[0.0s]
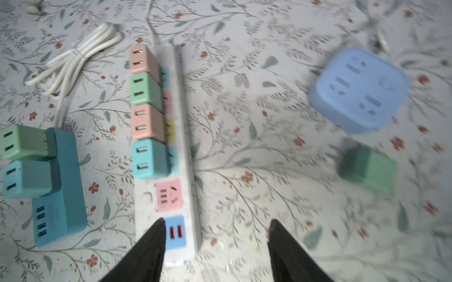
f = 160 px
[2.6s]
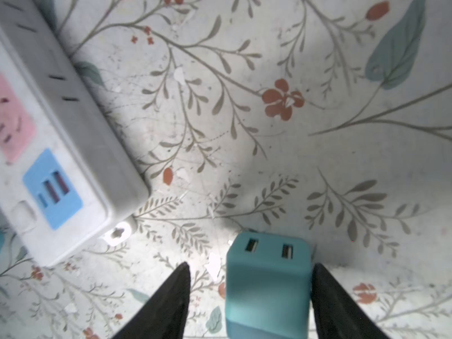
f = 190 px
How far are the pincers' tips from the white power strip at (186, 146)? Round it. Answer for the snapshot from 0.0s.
approx. 14 cm

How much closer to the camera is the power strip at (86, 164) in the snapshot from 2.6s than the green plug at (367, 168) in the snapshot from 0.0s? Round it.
9 cm

